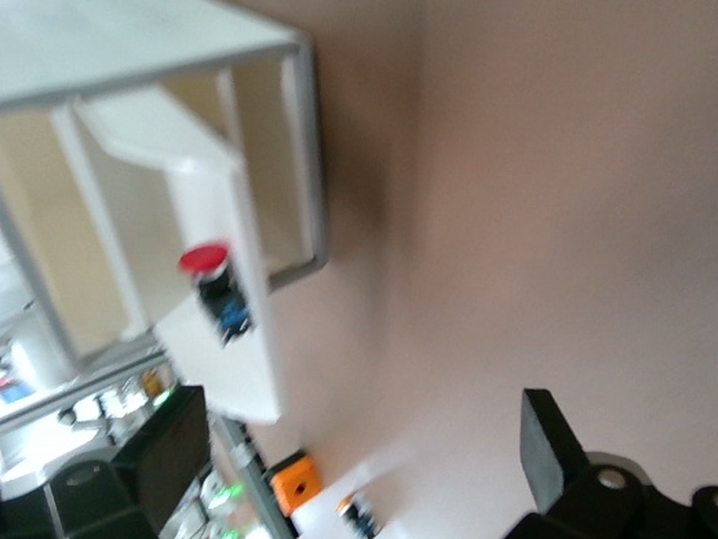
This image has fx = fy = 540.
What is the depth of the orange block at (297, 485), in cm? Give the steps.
Actual size ≈ 8.8 cm
Opposite edges: (283, 462), (306, 499)
Size in pixels = √((306 - 283)² + (499 - 462)²) = 44 px
Distance from the camera = focal length · actual size / size in pixels = 540 · 8.8 / 44 = 108.0 cm
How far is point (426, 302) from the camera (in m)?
0.496
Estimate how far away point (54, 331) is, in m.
0.492
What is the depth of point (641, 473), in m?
0.107
